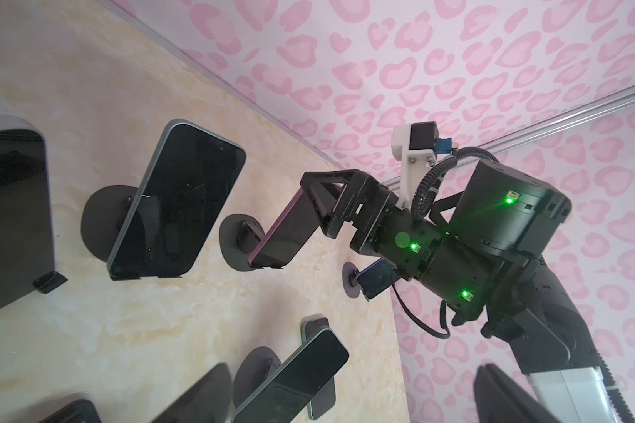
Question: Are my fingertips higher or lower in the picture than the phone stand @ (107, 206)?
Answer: lower

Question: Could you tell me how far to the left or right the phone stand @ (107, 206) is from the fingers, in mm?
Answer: 243 mm to the left

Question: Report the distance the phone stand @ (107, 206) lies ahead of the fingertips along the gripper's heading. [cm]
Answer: about 18.3 cm

